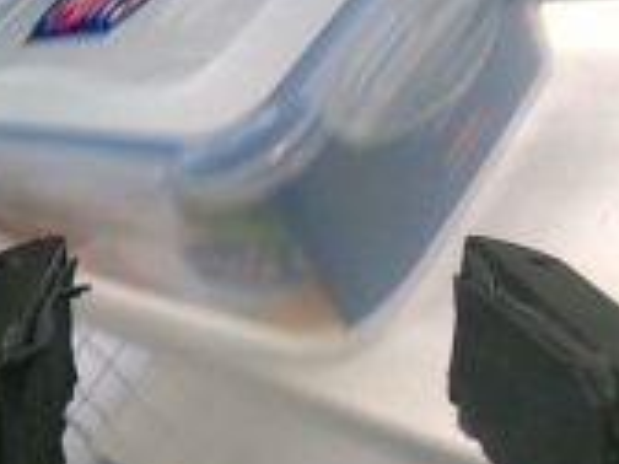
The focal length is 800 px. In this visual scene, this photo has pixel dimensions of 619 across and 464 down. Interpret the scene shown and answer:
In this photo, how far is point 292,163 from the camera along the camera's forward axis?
0.138 meters

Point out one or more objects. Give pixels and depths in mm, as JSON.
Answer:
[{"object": "lidded box", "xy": [230, 71], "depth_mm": 156}]

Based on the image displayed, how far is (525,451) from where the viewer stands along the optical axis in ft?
0.277

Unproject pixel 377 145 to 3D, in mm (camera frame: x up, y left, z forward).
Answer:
(17, -13, 165)

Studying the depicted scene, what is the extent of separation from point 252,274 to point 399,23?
5.9 cm

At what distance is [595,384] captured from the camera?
74 millimetres

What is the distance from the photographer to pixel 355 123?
154 millimetres

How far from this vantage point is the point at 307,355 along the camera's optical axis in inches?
7.29

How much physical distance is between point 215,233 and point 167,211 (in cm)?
1.1

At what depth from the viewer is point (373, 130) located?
0.162m

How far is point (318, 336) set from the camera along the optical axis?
0.596 ft

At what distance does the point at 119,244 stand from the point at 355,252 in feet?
0.213

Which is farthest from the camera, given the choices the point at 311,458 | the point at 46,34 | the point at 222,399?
the point at 222,399

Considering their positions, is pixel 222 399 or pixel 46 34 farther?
pixel 222 399

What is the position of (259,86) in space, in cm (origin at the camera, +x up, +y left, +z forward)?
(2.6, 0.9, 14.3)

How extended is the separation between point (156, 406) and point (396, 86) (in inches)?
13.82

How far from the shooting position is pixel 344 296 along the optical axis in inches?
6.76
